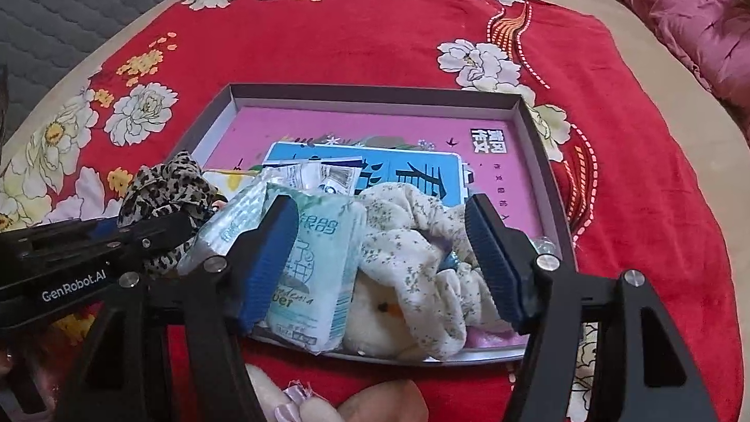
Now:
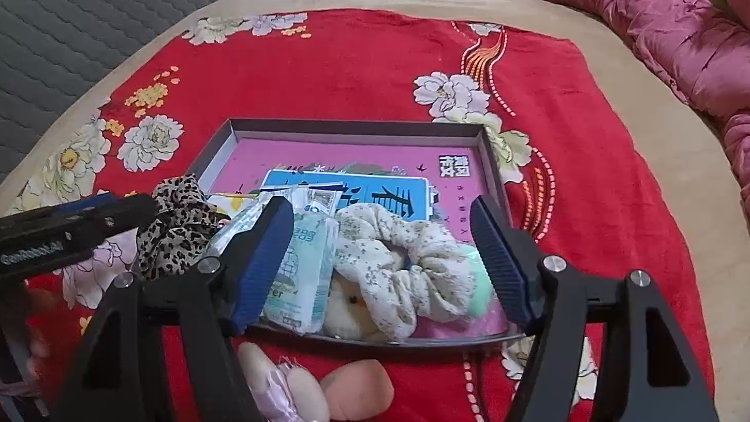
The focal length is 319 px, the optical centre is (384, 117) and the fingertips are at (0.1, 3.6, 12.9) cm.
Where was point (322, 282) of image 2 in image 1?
[345, 287]
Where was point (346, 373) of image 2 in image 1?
[372, 397]
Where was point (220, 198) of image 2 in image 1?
[215, 175]
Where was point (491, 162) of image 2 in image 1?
[533, 137]
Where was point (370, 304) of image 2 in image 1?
[410, 316]
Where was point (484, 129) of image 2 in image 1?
[521, 99]
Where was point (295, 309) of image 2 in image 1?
[309, 323]
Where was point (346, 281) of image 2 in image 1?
[376, 285]
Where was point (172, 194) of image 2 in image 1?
[162, 169]
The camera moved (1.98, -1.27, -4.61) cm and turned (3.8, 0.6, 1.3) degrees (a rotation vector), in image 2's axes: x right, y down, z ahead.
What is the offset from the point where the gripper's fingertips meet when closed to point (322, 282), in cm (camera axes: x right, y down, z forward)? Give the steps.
Match in image 1: (345, 287)
Lens distortion: too large to triangulate
Depth ≈ 17.3 cm
Right of the camera ≈ -3.7 cm
Down from the camera ≈ 10.0 cm
Offset = (right, down, depth) − fingertips = (-3.7, 10.0, 17.3) − (0.1, 3.6, 12.9) = (-3.8, 6.4, 4.4) cm
Between the fingers? no
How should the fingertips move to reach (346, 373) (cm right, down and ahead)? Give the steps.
Match in image 1: (372, 397)
Lens distortion: too large to triangulate
Depth ≈ 14.1 cm
Right of the camera ≈ -2.2 cm
Down from the camera ≈ 15.1 cm
Offset = (right, down, depth) − fingertips = (-2.2, 15.1, 14.1) − (0.1, 3.6, 12.9) = (-2.3, 11.5, 1.2) cm
Between the fingers? no
